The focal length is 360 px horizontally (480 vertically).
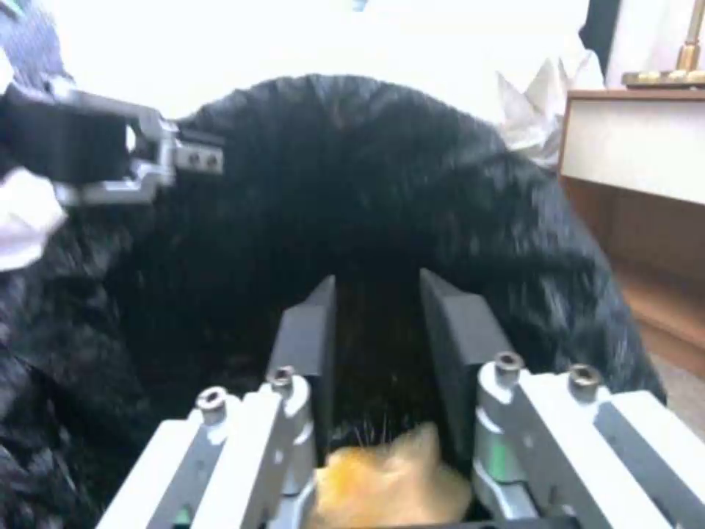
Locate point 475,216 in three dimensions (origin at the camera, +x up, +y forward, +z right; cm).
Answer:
(1.8, 20.1, 6.9)

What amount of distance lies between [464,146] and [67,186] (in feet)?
0.647

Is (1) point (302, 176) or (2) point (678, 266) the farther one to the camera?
(2) point (678, 266)

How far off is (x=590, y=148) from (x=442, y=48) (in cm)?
42.9

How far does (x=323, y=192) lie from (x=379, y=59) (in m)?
0.540

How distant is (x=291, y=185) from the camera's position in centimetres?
24.7

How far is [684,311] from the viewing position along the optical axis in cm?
82.8

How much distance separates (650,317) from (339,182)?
3.035 ft

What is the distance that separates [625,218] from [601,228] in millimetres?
75

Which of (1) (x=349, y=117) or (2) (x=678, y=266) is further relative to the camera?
(2) (x=678, y=266)

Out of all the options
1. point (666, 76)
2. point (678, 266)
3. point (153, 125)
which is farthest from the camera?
point (678, 266)

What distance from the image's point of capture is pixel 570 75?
3.321ft

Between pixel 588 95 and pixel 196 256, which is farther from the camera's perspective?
pixel 588 95

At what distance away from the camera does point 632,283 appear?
95.9 cm

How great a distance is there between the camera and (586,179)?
35.57 inches

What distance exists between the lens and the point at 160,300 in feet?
0.834

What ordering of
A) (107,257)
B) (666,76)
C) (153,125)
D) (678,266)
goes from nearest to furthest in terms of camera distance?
1. (153,125)
2. (107,257)
3. (666,76)
4. (678,266)

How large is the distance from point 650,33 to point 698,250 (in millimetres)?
477

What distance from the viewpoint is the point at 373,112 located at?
22.3 cm

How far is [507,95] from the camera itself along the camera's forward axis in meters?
0.824

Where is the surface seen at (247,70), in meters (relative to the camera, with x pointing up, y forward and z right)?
(0.238, 0.601, -0.173)

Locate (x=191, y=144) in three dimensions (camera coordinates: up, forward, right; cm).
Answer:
(5.1, 21.3, -9.5)

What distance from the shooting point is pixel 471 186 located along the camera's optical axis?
20.1 centimetres
